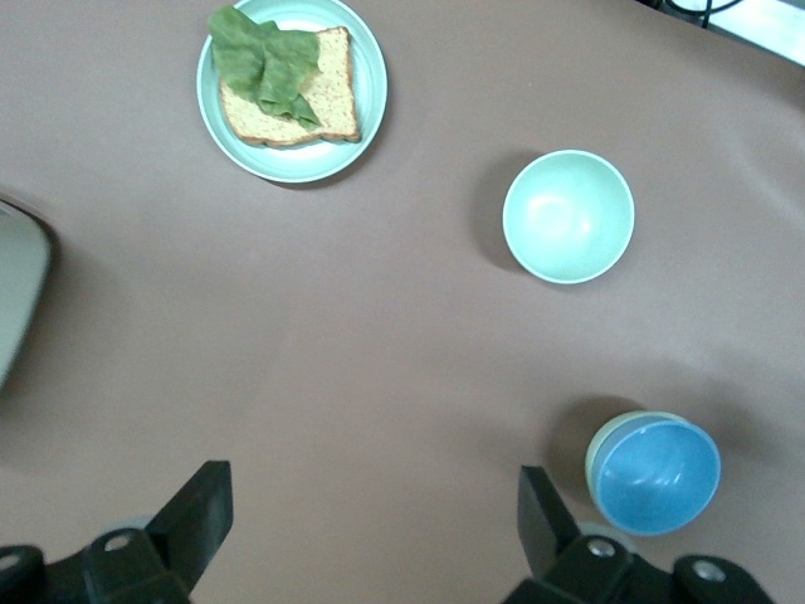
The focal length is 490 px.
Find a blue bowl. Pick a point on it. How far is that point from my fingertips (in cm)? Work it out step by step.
Where the fingertips would meet: at (375, 491), depth ~ 16.4 cm
Blue bowl: at (655, 475), depth ~ 55.1 cm
Ahead = object depth - fingertip depth = 55.1 - 16.4 = 38.7 cm
Right of the fingertips ~ 29.4 cm
Down from the fingertips ~ 12.8 cm
Distance = sqrt(ahead**2 + right**2 + down**2) = sqrt(38.7**2 + 29.4**2 + 12.8**2) = 50.3 cm
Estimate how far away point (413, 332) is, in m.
0.56
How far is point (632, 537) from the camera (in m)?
0.58
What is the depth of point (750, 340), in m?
0.56
